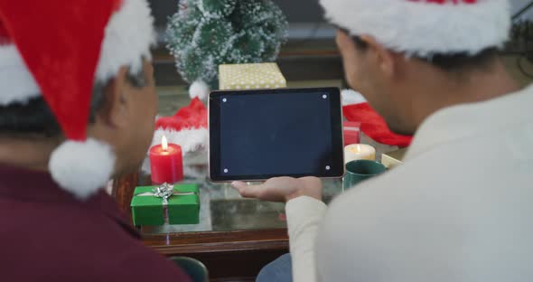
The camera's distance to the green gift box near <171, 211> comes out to 1.56 m.
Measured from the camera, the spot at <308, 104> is 1.65 m away.
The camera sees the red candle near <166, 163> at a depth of 1.68 m.
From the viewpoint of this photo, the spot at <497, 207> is 1.12 m away.
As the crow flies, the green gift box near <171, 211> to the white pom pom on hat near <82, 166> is 0.46 m.
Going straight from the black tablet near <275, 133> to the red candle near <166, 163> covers 0.23 m.
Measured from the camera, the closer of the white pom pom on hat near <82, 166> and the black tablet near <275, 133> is the white pom pom on hat.
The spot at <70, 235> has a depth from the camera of 1.08 m.
